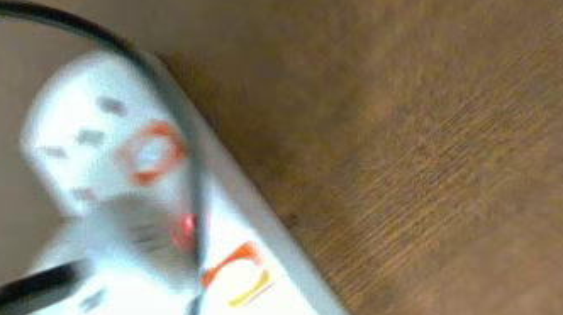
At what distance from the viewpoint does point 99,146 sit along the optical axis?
0.684ft

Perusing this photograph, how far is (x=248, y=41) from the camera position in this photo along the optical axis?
19.8 centimetres

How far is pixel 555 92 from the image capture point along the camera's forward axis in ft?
0.489

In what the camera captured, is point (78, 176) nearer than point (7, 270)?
Yes

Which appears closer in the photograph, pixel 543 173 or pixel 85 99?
pixel 543 173

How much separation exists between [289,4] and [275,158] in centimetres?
5.3

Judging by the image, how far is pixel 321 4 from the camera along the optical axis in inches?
7.15

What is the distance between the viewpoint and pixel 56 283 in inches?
6.43

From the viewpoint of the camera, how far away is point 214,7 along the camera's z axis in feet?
0.670

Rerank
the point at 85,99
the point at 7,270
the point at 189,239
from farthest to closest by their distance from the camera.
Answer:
1. the point at 7,270
2. the point at 85,99
3. the point at 189,239

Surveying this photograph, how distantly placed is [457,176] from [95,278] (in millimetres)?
115

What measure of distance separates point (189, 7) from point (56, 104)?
6.6 centimetres

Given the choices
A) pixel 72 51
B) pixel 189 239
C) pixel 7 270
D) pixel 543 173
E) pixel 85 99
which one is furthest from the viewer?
pixel 7 270

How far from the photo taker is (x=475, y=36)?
15.8cm

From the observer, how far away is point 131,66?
0.202m

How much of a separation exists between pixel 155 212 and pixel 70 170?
0.187ft

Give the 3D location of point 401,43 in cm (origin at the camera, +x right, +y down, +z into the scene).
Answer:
(3.6, -3.4, 16.9)

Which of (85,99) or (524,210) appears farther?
(85,99)

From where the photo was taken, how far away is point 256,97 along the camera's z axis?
7.87 inches

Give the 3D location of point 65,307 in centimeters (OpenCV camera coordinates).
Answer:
(-7.3, 5.1, 18.1)

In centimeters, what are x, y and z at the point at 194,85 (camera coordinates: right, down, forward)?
(-3.4, -2.8, 21.5)

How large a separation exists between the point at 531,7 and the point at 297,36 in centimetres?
7.2

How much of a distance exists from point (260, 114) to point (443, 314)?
0.303ft
